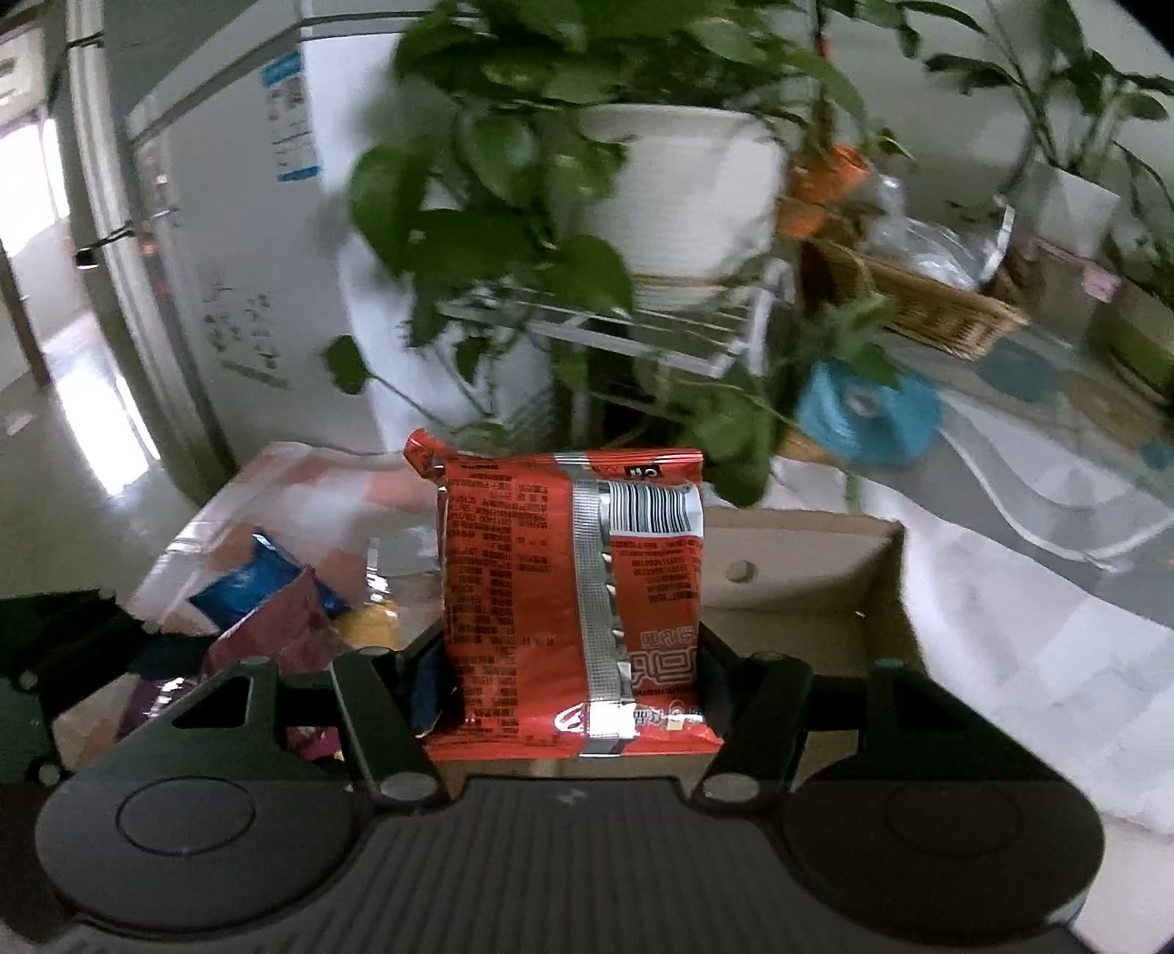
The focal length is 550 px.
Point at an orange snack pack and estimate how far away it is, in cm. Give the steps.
Location: (569, 558)
Opposite edges: (445, 598), (699, 582)
Apparent size = √((699 − 445)² + (598 − 582)²) = 255 px
Real size ≈ 6.1 cm
Depth = focal length × real size / apparent size = 550 × 6.1 / 255 = 13.2 cm
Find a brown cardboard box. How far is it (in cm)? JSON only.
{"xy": [805, 584], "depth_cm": 31.7}
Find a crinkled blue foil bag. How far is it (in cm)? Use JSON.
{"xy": [226, 601], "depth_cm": 28.0}
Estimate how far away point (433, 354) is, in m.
0.509
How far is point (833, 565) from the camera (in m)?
0.305
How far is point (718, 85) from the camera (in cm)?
26.8
